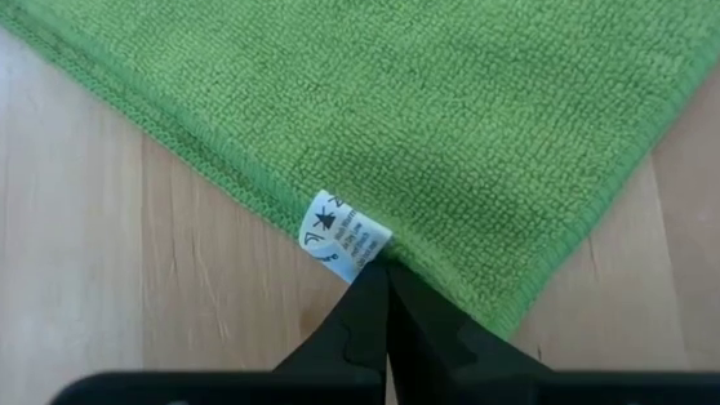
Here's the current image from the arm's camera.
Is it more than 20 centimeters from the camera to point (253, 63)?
No.
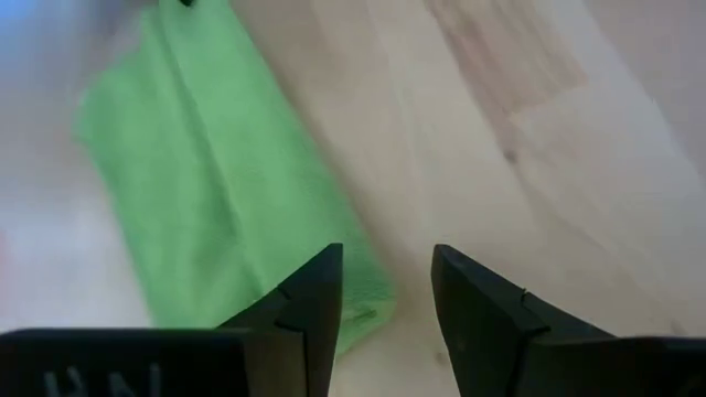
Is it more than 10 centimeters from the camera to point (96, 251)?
Yes.
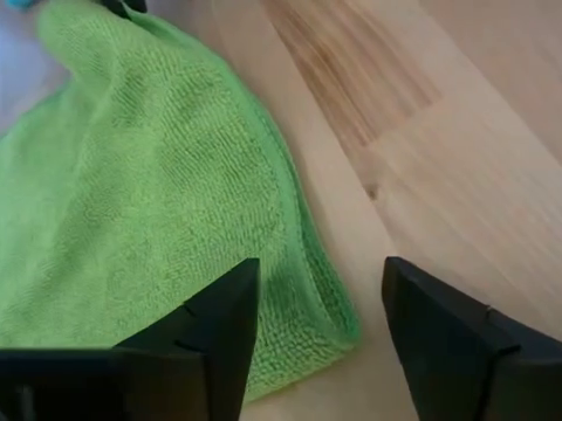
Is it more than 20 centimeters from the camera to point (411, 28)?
No.
